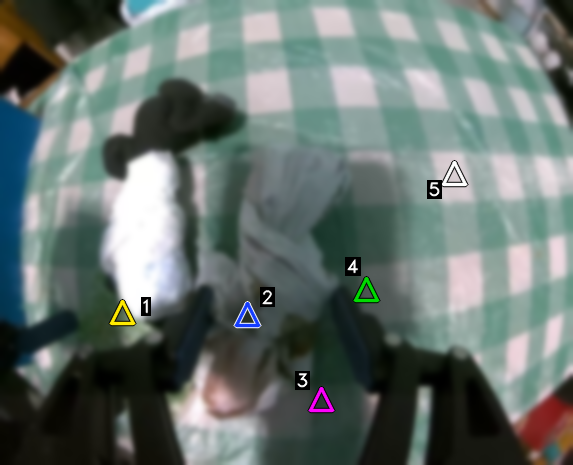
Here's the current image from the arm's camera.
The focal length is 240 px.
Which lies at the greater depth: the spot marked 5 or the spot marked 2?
the spot marked 5
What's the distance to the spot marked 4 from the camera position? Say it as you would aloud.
thirteen centimetres
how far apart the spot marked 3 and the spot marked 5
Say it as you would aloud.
sixteen centimetres
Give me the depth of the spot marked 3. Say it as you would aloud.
twelve centimetres
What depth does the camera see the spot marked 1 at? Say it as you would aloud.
eleven centimetres
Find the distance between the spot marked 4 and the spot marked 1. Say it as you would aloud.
fourteen centimetres
